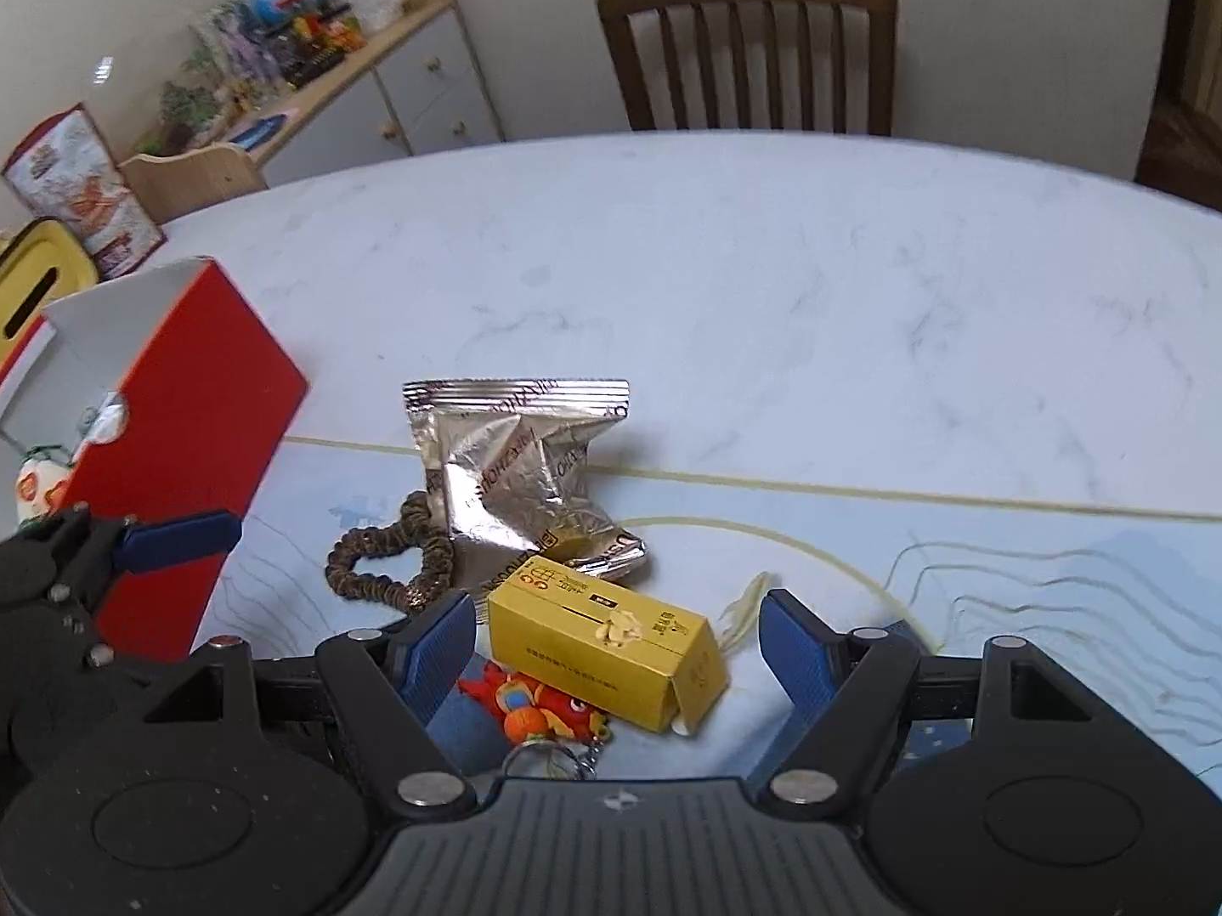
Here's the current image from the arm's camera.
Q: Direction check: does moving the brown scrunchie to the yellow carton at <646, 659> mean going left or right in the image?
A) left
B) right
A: B) right
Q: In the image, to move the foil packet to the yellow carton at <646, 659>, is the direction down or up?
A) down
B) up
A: A) down
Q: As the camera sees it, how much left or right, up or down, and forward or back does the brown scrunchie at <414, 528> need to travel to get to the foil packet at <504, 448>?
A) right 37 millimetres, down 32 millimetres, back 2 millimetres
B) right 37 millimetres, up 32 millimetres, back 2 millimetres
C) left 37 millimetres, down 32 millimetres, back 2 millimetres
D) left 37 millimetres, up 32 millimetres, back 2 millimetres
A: B) right 37 millimetres, up 32 millimetres, back 2 millimetres
